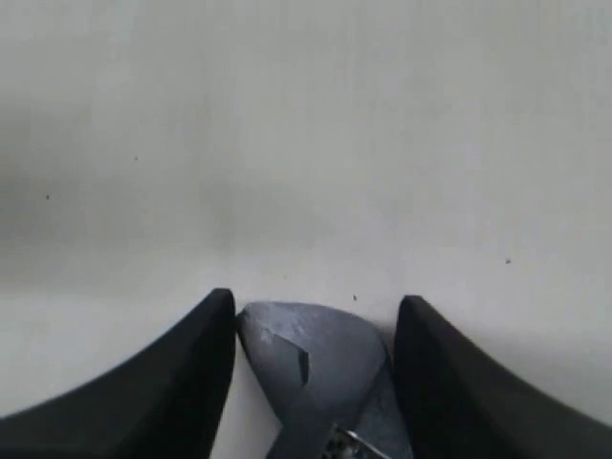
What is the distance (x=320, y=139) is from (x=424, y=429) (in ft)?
0.276

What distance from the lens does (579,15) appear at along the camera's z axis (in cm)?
14.0

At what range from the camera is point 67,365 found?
0.459 ft

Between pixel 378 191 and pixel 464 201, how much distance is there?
0.024m

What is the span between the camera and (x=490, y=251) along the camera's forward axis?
12.8 cm

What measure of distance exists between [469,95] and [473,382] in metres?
0.091

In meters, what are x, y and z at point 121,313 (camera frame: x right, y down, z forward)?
(-0.055, 0.031, 0.141)

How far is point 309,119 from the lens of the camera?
147mm

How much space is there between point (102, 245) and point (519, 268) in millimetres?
122

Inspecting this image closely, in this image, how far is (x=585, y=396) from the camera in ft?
0.378

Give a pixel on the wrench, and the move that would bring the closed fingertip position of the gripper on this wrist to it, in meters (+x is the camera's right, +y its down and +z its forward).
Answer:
(316, 363), offset (0.001, 0.002, -0.010)

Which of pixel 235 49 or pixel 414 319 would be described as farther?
pixel 235 49

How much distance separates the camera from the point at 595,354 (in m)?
0.117

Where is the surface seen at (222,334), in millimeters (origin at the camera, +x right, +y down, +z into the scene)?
(-18, 27, 102)

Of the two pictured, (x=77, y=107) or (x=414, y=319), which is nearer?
(x=414, y=319)

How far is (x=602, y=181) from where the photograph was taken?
12.7cm

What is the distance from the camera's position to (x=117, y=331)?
140 mm
